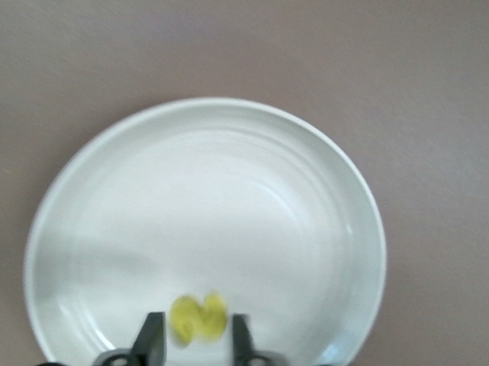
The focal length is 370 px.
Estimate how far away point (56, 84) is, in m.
0.19
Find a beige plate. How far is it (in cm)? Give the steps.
Pixel: (108, 220)
Edge pixels: (29, 236), (382, 233)
Apparent span = sqrt((382 - 29)^2 + (236 - 233)^2) = 353 px
Real span: about 19.0 cm
Depth = focal length * real span / apparent span = 370 * 19.0 / 353 = 19.9 cm
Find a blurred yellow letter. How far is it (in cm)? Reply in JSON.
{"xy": [200, 320], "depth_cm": 21.8}
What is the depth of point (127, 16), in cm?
19.1
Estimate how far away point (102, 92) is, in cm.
19.7
